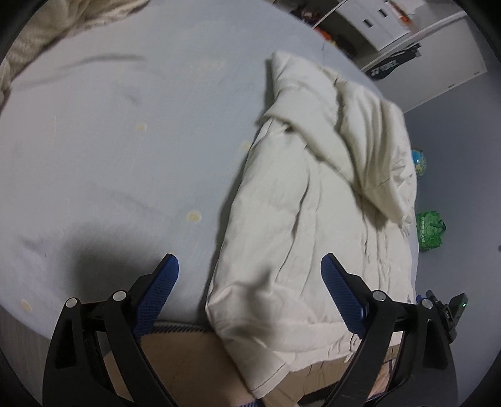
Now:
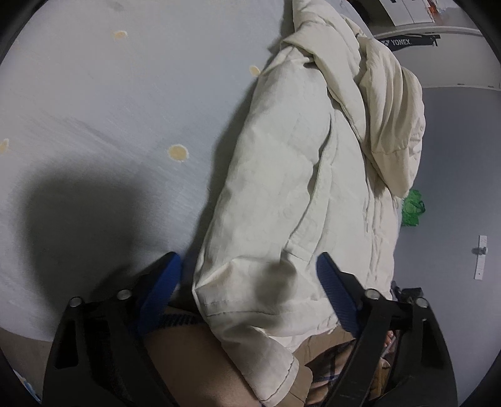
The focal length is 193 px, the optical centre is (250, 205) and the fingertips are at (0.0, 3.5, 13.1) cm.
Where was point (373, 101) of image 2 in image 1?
[353, 144]
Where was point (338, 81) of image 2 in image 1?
[315, 138]
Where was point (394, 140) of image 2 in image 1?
[378, 174]
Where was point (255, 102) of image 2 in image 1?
[244, 175]
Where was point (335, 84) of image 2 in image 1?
[313, 141]
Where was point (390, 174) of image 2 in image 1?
[383, 206]
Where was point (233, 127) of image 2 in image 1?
[231, 195]
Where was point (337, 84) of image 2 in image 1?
[314, 141]
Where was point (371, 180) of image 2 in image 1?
[369, 215]
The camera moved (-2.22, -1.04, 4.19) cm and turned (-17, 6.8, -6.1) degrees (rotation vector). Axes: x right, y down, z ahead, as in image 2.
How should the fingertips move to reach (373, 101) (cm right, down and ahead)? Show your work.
In image 1: (353, 144)
Lens distortion: too large to triangulate
Estimated depth ≈ 20.7 cm
Right of the camera ≈ 17.8 cm
Down from the camera ≈ -15.1 cm
Offset = (right, down, depth) - fingertips = (17.8, -15.1, 20.7) - (0.0, 3.5, 13.1) = (17.8, -18.6, 7.6) cm
Would closing now pinch that exact spot? no
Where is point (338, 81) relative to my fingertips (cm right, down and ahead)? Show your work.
In image 1: (315, 138)
Lens distortion: too large to triangulate
Estimated depth ≈ 15.2 cm
Right of the camera ≈ 9.1 cm
Down from the camera ≈ -12.7 cm
Offset = (right, down, depth) - fingertips = (9.1, -12.7, 15.2) - (0.0, 3.5, 13.1) = (9.1, -16.2, 2.1) cm
Would closing now pinch that exact spot? no
